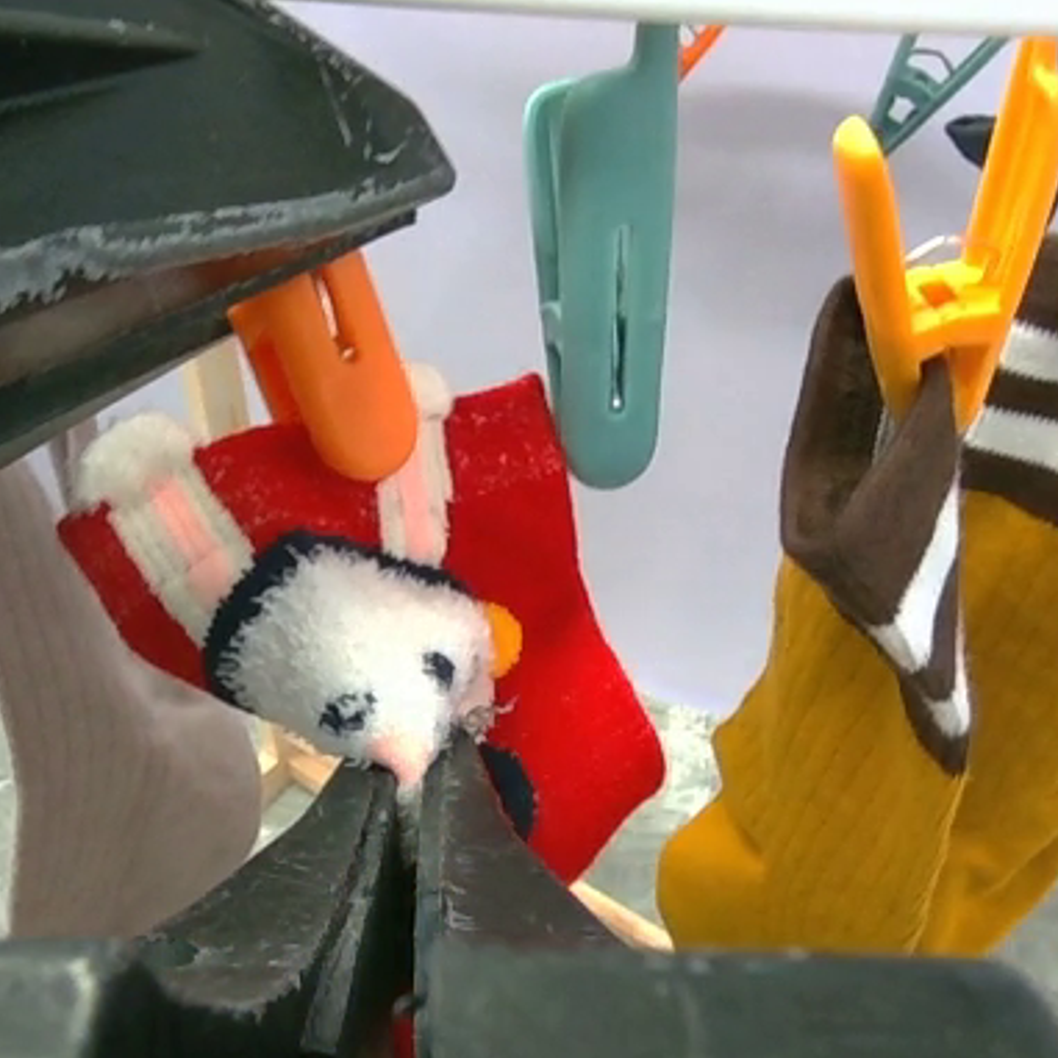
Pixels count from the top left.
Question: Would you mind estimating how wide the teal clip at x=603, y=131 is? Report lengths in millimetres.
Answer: 19 mm

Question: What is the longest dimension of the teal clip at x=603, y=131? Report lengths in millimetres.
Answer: 56 mm

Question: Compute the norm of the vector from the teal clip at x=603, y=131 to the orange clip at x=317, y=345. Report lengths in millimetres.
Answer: 47 mm

